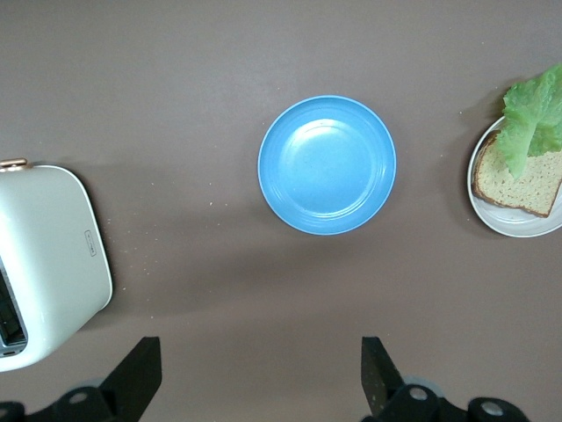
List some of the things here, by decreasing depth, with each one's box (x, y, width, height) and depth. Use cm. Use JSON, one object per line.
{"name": "white plate", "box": [467, 117, 95, 120], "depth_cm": 52.3}
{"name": "bread slice", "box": [472, 132, 90, 85], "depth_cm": 50.6}
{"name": "blue plate", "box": [258, 96, 138, 139], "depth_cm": 50.2}
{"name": "green lettuce leaf", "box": [497, 63, 65, 116], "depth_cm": 46.8}
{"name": "white toaster", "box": [0, 158, 112, 214], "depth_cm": 39.9}

